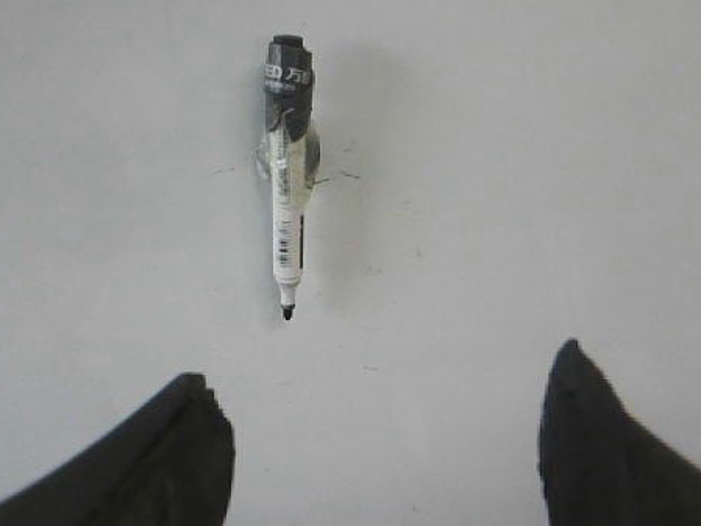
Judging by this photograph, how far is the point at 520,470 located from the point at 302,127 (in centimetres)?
24.3

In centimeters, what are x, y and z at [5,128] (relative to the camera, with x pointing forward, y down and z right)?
(35.1, -6.0, -15.4)

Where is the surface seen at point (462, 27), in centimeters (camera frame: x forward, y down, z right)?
(34.7, -10.8, 5.1)

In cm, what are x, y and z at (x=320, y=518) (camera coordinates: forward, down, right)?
(44.7, 14.8, -1.7)

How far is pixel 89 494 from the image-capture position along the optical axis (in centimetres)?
8.3

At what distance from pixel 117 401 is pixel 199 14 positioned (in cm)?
20.2

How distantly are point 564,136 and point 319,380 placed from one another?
0.179m

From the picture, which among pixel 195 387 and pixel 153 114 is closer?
pixel 195 387

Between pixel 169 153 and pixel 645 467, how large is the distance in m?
0.307

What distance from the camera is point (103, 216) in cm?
37.0

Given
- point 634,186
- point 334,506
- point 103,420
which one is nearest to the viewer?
point 634,186

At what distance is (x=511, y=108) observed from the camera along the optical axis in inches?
14.30

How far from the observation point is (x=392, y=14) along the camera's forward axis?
34.3 cm

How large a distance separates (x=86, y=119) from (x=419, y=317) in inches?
7.40

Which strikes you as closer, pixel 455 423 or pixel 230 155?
pixel 230 155

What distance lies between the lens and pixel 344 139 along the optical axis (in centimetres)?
36.4

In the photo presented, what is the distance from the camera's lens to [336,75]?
352mm

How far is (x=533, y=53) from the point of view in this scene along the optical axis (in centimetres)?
35.4

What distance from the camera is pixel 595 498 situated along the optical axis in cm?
9.8

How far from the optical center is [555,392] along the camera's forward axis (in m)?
0.115

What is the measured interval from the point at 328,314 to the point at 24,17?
19.4cm

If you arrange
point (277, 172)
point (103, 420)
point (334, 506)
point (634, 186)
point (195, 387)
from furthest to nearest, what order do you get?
point (334, 506) > point (103, 420) > point (634, 186) > point (277, 172) > point (195, 387)

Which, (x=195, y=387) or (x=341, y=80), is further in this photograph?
(x=341, y=80)
